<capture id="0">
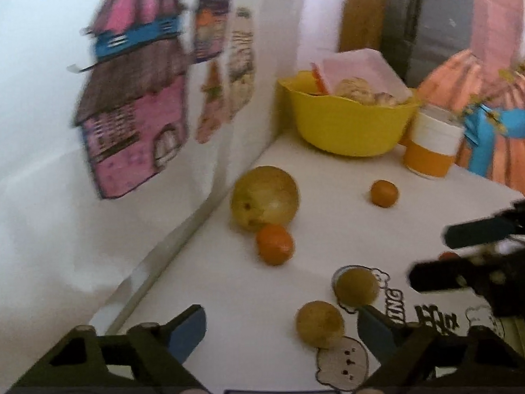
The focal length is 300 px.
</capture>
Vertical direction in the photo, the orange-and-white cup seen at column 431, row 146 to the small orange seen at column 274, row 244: down.
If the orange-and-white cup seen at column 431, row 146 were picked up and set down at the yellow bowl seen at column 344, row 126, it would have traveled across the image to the left.
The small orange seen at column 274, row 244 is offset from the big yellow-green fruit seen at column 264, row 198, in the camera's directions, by 0.8 centimetres right, 3.4 centimetres down and 1.2 centimetres back.
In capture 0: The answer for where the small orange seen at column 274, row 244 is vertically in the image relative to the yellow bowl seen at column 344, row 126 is down.
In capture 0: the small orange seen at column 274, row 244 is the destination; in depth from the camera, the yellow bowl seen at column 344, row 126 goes closer
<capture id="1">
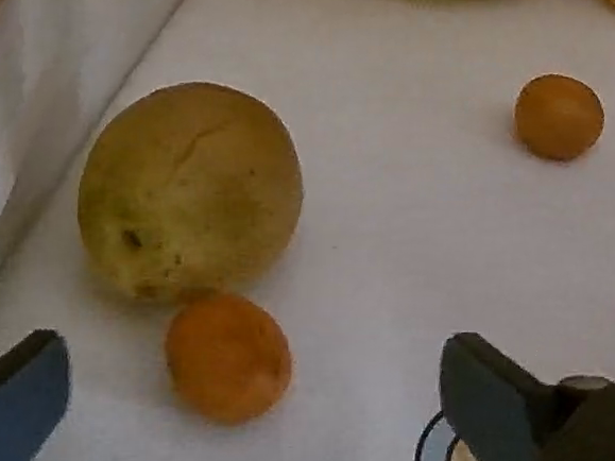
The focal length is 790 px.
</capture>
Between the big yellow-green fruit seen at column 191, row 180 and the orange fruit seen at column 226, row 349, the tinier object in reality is the orange fruit.
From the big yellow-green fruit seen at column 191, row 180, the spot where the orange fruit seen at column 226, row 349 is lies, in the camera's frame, 0.8 centimetres right, 3.6 centimetres down and 1.2 centimetres back.
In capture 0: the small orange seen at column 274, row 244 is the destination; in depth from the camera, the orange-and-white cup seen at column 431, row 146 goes closer
